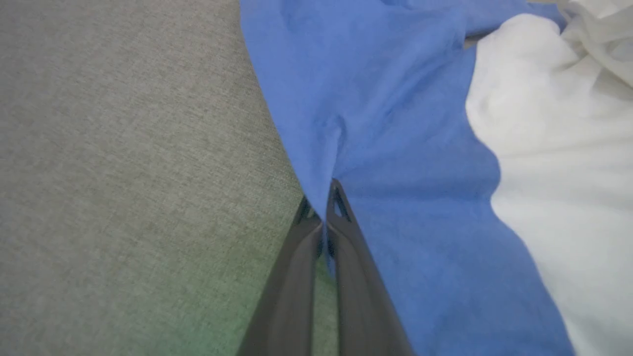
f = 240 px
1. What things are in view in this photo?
A piece of blue and white fabric, a grey speckled surface and a dark two-fingered gripper are in view.
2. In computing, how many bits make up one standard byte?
One standard byte is made up of eight bits.
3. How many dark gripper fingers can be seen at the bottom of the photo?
There are two dark gripper fingers.
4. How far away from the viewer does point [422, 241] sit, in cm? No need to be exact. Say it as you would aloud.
Ten centimetres.
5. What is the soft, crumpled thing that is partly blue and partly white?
A piece of fabric
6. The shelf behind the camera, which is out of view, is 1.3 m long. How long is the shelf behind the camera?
The shelf behind the camera is 1.3 m long.
